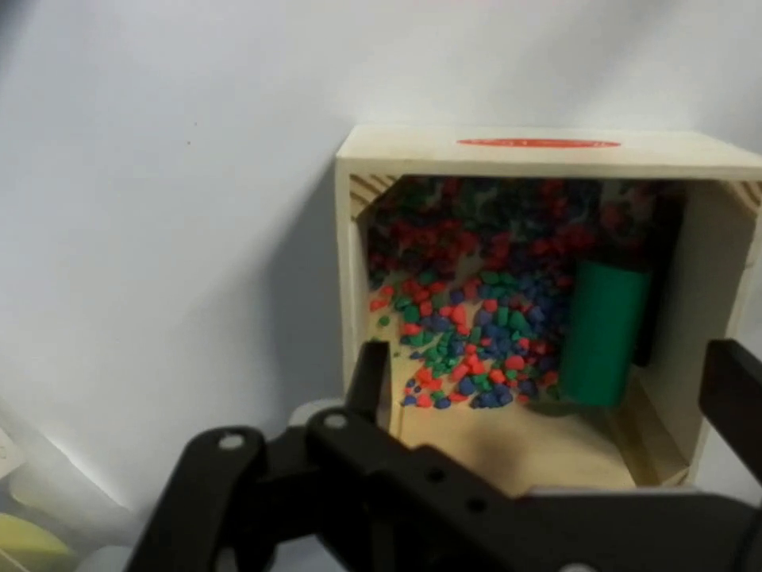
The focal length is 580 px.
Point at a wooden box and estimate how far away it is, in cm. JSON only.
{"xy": [535, 446], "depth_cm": 24.9}
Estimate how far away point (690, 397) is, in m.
0.214
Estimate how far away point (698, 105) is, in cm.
21.8
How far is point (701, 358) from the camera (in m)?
0.206
